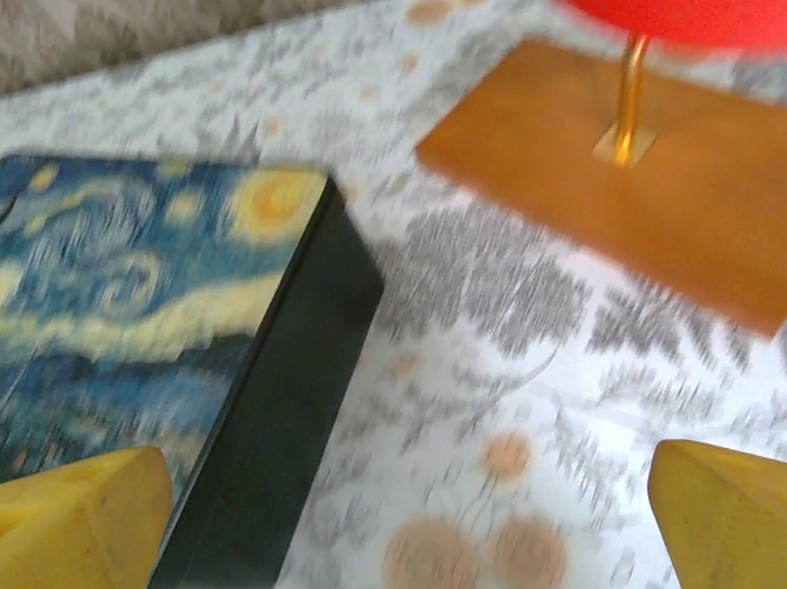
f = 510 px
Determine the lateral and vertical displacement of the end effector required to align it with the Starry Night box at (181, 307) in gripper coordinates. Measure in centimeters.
Move the gripper 9.0 centimeters left and 2.7 centimeters down.
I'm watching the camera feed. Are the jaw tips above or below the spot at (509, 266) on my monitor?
In the frame, the jaw tips are below the spot at (509, 266).
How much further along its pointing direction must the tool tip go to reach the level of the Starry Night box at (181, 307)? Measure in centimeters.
Looks like 11.1 centimeters.
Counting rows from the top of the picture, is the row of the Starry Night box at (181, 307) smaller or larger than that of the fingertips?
The row number is smaller for the Starry Night box at (181, 307).
